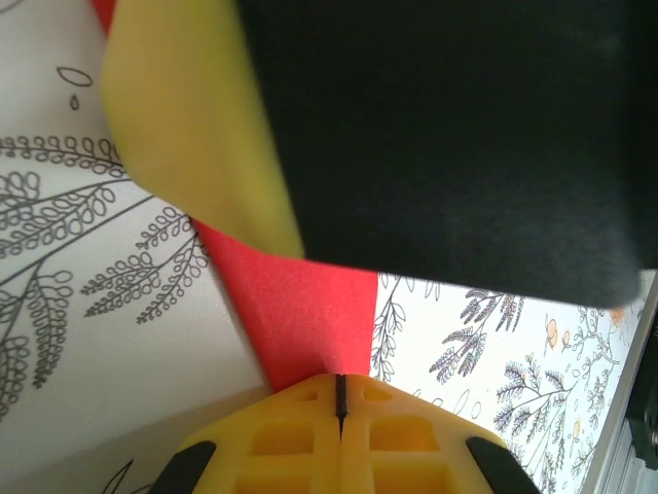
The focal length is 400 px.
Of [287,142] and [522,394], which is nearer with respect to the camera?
[287,142]

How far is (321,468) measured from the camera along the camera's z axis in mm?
57

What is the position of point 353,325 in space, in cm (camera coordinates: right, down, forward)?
(0.5, 1.9, 9.7)

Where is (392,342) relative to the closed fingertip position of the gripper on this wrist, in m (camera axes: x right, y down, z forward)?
(0.015, -0.008, 0.018)

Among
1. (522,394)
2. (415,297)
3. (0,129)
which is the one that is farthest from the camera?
(522,394)

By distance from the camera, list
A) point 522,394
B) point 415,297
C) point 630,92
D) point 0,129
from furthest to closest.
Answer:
point 522,394, point 415,297, point 0,129, point 630,92

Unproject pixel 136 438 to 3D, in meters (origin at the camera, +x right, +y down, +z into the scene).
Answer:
(-0.034, 0.033, 0.069)

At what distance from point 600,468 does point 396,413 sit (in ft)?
0.82

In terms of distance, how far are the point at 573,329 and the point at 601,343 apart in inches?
2.03

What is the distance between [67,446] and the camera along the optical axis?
62mm

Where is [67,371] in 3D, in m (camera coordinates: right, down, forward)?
(-0.041, 0.019, 0.062)

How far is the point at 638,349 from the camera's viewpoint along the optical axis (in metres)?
0.29

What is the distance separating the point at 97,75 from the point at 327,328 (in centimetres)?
6.5

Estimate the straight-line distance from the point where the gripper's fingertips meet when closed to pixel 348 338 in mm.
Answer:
13

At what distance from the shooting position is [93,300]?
0.06 metres

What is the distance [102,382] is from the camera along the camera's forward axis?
6.5 centimetres

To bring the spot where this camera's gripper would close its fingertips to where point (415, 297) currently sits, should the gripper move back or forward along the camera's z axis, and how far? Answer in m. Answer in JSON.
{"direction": "forward", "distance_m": 0.024}

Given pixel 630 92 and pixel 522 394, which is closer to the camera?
pixel 630 92

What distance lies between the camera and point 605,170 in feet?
0.11

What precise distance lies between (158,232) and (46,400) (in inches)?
1.21

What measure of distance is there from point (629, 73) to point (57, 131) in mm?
71

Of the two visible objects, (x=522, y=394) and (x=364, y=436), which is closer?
(x=364, y=436)

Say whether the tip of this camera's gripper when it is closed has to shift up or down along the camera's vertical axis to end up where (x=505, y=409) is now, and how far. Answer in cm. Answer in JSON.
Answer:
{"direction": "down", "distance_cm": 3.0}

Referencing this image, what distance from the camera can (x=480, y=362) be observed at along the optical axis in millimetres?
144

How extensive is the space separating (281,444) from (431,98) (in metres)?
0.06

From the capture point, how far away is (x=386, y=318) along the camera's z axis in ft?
0.36

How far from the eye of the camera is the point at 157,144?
1.98 inches
